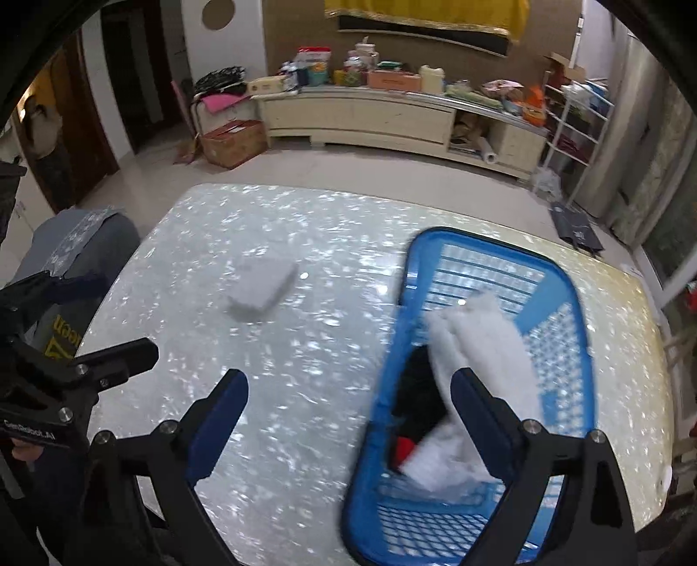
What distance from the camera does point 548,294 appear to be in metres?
0.244

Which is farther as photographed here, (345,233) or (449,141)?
(449,141)

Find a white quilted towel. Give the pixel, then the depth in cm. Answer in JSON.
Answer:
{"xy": [484, 343], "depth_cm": 19.2}

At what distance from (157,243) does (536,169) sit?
191.0cm

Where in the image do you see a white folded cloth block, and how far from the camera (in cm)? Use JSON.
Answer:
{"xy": [261, 289], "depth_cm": 36.1}

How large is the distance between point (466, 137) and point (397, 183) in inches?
27.99

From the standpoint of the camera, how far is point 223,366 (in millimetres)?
295

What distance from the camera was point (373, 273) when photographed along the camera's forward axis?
0.378 meters

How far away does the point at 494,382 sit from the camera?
0.174 metres

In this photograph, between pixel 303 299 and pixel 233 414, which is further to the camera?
pixel 303 299

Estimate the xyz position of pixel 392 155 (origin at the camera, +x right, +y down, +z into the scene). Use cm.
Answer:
(25.7, -85.1, 143.6)

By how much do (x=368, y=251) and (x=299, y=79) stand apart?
1.443 m

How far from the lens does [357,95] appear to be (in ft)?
3.818

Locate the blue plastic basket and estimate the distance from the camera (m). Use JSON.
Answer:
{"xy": [477, 241], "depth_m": 0.237}

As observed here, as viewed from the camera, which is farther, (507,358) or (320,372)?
(320,372)

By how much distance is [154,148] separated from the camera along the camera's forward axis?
1.926 meters

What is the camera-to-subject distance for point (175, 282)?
36.7 centimetres

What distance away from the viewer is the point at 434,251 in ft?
0.786

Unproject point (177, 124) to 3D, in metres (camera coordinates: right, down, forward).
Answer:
(-2.167, -2.160, 2.296)

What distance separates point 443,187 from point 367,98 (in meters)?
0.656
